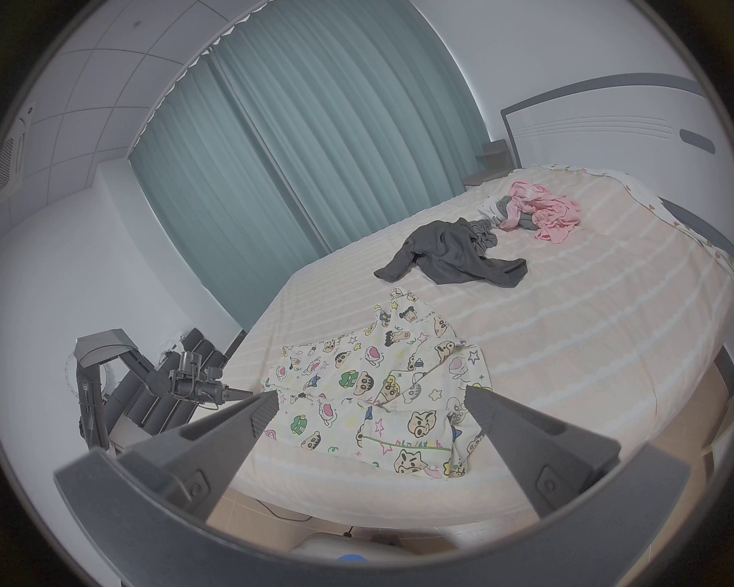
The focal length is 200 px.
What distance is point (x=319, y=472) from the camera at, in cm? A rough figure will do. Somewhere near 27 centimetres.
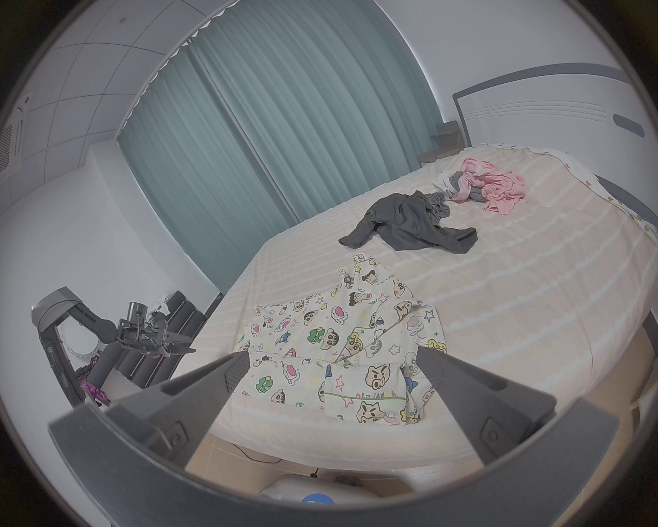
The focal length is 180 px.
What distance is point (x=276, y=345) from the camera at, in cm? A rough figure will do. Somewhere near 47 centimetres.
